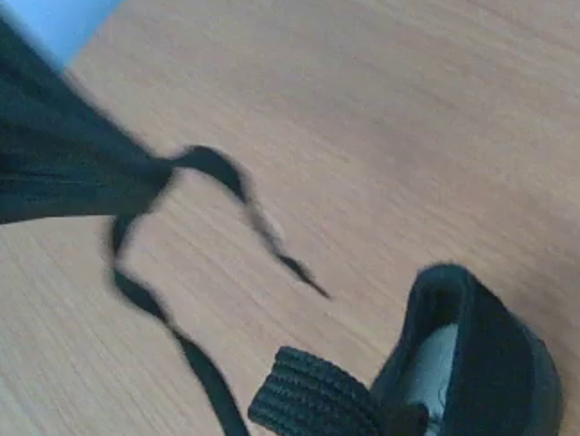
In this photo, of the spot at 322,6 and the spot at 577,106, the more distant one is the spot at 322,6.
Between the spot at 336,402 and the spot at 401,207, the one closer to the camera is the spot at 336,402.
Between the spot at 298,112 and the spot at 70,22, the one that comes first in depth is the spot at 298,112.
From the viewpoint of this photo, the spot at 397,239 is 13 inches away.
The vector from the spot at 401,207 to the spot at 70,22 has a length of 16 inches.
